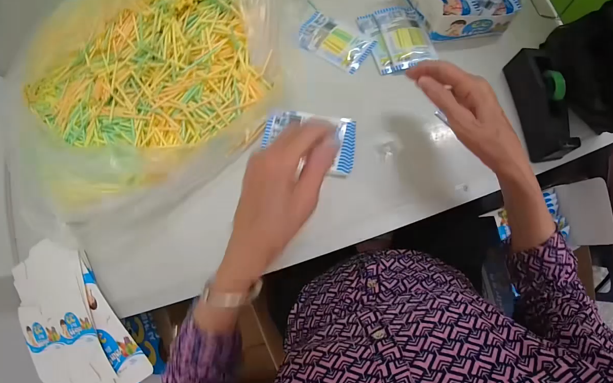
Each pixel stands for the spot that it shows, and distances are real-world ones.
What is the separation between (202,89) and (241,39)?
8.5 centimetres

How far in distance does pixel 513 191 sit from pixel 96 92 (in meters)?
0.522

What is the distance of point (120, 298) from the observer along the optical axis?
40.7cm

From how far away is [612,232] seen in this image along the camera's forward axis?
0.399 meters

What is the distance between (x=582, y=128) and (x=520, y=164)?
29.0 centimetres

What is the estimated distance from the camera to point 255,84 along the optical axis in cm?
39.1

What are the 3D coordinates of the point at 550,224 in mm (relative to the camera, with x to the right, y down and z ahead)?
(252, 28, 253)

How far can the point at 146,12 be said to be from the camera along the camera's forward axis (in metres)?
0.348

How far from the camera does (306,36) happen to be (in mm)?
415

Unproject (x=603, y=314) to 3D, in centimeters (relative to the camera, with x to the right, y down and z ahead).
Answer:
(127.4, 49.1, 80.8)

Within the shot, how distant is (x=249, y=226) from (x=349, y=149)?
0.193 metres

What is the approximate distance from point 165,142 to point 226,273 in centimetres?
22.0

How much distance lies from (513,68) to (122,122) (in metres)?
0.548

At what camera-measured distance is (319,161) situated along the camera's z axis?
10.23 inches

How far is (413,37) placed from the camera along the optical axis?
1.263 feet

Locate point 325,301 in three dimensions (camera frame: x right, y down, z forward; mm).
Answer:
(25, 146, 404)

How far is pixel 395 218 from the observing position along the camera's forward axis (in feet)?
1.225

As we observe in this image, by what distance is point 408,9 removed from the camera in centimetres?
39.6
